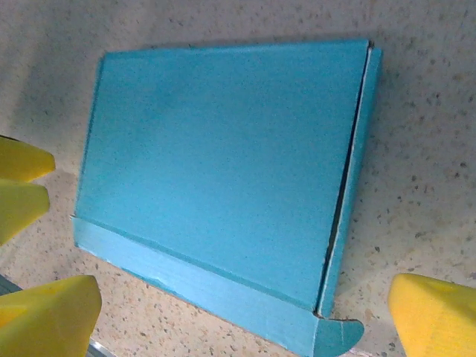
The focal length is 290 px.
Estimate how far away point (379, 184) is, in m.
0.15
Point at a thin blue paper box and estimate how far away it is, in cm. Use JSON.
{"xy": [224, 152], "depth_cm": 16.6}
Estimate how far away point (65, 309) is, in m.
0.08
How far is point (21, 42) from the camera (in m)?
0.34
